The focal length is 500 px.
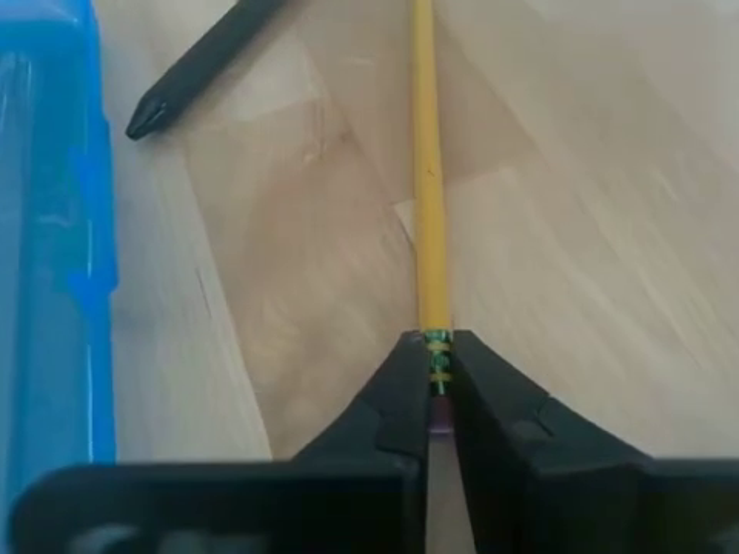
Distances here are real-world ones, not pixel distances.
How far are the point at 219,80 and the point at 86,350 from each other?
91mm

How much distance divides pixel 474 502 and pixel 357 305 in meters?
0.05

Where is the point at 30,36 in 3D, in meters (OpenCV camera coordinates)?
(-0.106, -0.076, 0.162)

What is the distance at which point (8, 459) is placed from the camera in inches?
3.89

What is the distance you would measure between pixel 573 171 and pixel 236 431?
105 millimetres

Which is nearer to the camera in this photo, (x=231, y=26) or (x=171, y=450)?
(x=171, y=450)

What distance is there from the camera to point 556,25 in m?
0.16

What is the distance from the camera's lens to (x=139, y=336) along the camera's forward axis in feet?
0.37

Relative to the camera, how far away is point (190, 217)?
131mm

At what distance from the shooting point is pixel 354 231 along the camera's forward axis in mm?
122

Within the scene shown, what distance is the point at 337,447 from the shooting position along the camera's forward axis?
6.0 centimetres

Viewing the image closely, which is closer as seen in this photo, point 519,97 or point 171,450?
point 171,450

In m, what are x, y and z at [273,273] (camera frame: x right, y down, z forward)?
(-0.022, -0.001, 0.120)

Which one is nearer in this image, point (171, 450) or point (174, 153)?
point (171, 450)

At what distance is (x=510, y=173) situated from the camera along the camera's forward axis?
0.432ft

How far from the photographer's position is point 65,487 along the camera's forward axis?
3.6cm

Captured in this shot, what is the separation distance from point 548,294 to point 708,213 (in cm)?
5.0
